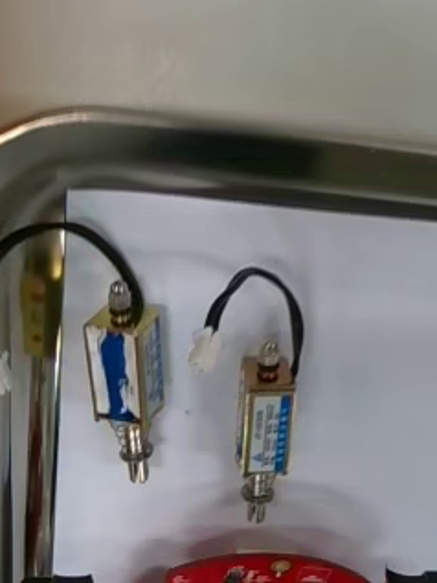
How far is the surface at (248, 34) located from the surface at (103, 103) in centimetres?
About 3.8 centimetres
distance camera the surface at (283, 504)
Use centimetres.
About 22.7 centimetres
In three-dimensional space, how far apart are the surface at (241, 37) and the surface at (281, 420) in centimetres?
About 10.1 centimetres
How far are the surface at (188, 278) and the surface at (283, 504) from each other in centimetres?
About 8.4 centimetres
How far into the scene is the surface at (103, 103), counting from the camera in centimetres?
About 17.0 centimetres
